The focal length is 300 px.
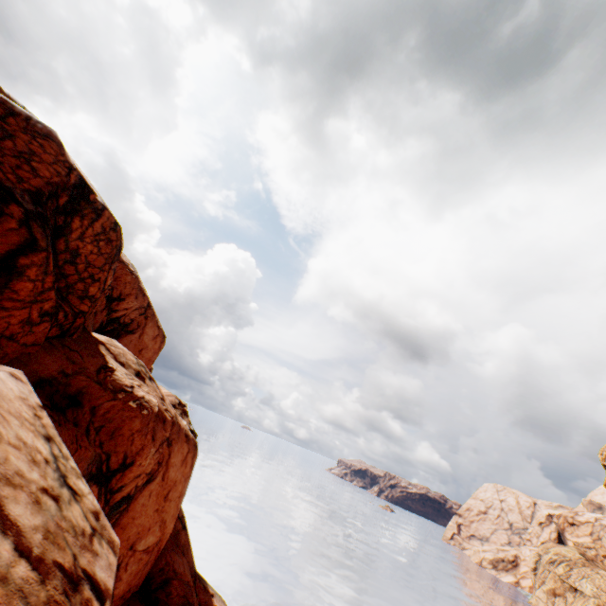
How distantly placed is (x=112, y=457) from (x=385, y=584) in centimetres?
6027

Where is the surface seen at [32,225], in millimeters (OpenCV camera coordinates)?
(-8357, -2386, 9367)

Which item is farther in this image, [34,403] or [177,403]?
[177,403]

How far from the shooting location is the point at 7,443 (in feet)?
12.3

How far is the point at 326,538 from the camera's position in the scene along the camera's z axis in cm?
6347

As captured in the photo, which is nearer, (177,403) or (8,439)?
(8,439)

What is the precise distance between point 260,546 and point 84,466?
155ft

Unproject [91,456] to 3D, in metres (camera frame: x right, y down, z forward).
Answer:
(-8.08, 5.88, 11.57)

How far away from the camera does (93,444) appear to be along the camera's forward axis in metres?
12.1

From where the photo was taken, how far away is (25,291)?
9.76 metres

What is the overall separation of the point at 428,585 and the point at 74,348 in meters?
78.3

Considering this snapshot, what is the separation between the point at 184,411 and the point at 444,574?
259ft

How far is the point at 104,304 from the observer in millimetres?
23859

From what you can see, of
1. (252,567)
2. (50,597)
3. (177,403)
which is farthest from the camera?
(252,567)

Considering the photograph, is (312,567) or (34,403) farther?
(312,567)

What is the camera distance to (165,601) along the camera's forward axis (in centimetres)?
1855

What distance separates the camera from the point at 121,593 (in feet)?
55.3

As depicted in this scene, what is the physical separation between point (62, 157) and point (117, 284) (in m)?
15.3

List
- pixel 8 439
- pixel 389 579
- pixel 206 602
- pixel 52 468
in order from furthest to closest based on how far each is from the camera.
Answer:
pixel 389 579 > pixel 206 602 > pixel 52 468 > pixel 8 439

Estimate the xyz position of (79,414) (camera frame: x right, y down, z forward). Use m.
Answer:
(-8.89, 4.41, 12.02)

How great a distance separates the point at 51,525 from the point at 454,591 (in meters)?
87.7

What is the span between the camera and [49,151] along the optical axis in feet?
35.3

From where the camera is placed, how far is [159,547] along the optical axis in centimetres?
1958
